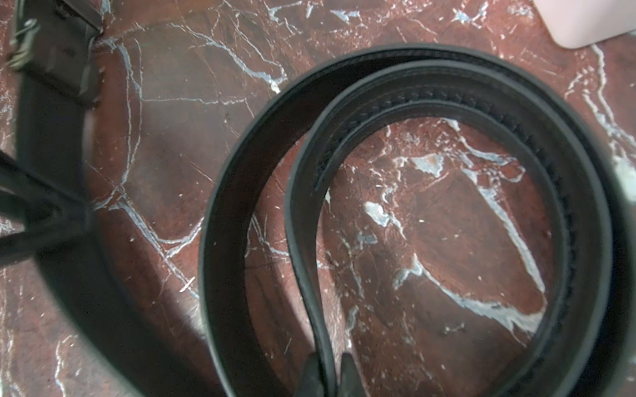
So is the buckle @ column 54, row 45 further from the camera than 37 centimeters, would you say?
no
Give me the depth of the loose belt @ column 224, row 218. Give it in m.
Close to 0.134 meters.
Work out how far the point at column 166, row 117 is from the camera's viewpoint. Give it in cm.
18.0 centimeters or so.
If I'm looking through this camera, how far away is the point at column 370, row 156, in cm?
Depth: 14.5 centimeters.
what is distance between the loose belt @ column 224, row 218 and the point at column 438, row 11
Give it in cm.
I get 14.4 centimeters.
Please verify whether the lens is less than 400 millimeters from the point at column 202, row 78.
yes
